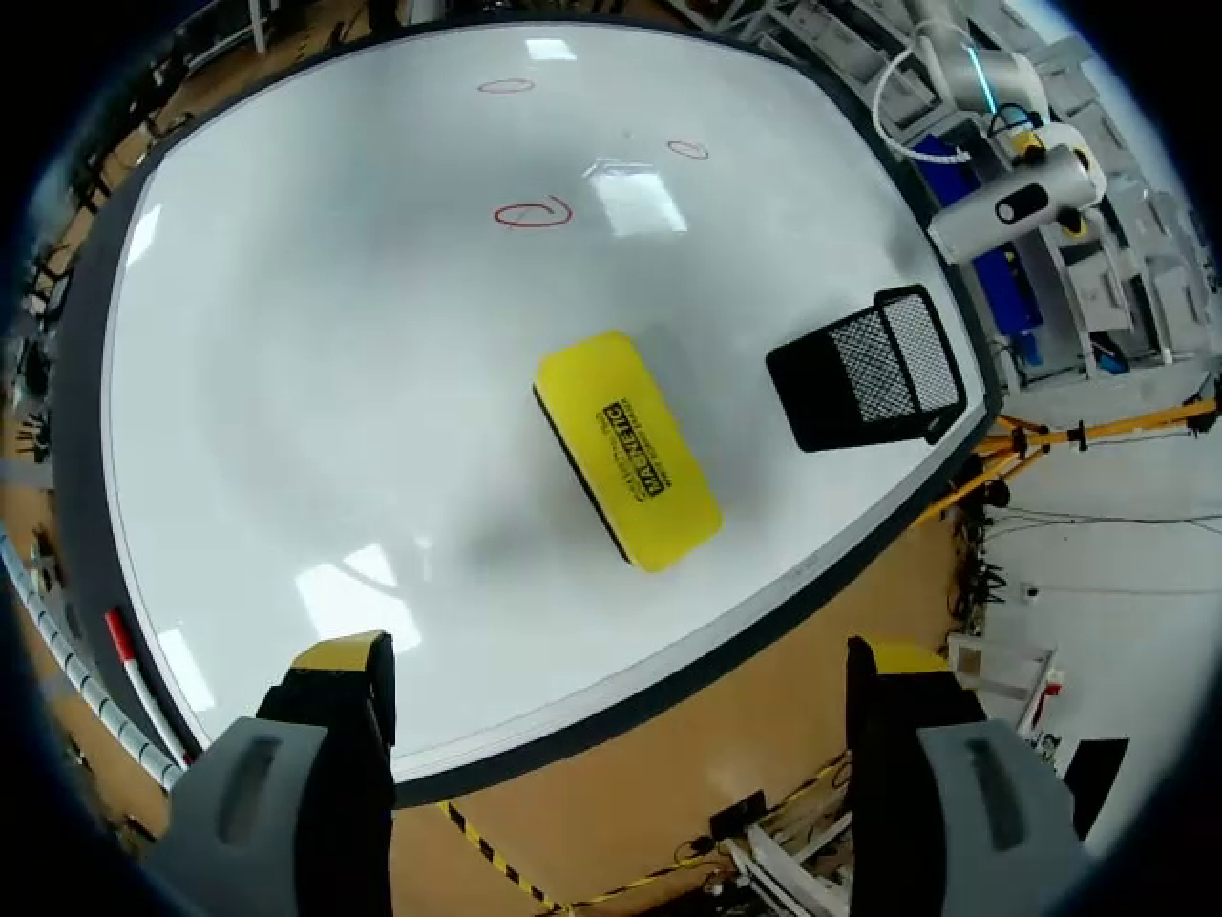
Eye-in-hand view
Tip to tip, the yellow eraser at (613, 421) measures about 11 centimetres.
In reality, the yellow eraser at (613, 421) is 5 centimetres wide.
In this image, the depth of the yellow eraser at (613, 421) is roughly 18 centimetres.
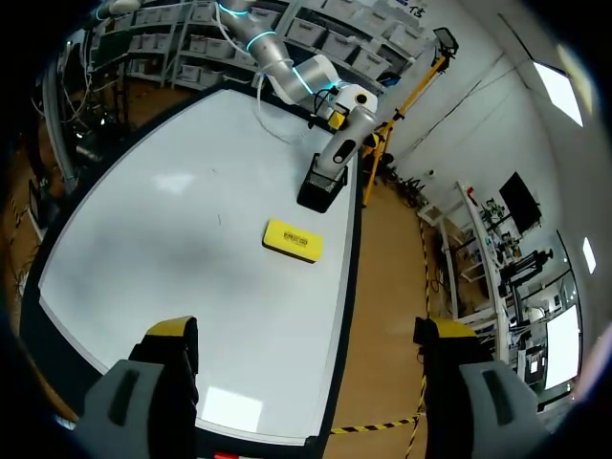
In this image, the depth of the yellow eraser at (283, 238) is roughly 35 centimetres.
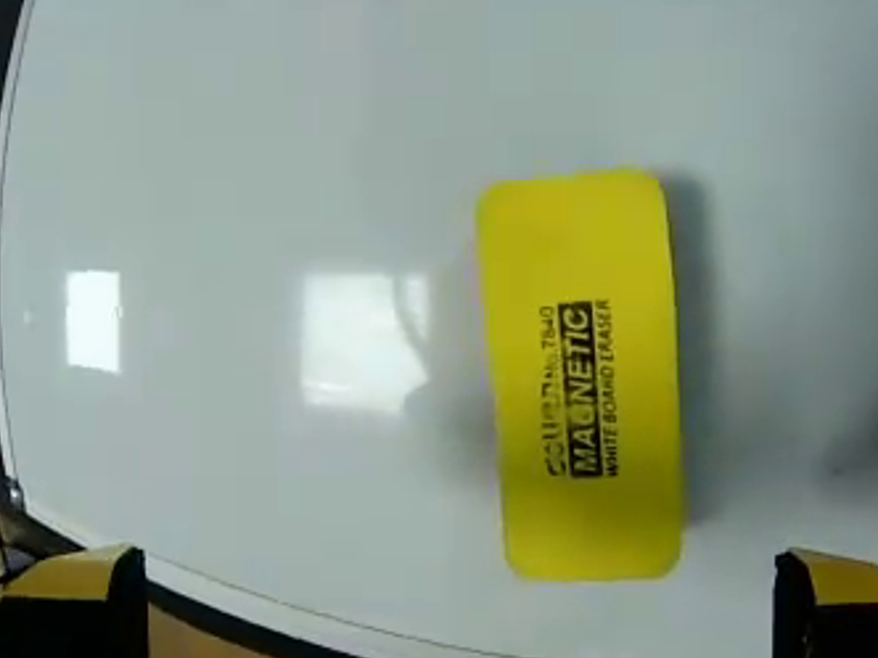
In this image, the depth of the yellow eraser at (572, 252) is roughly 14 centimetres.
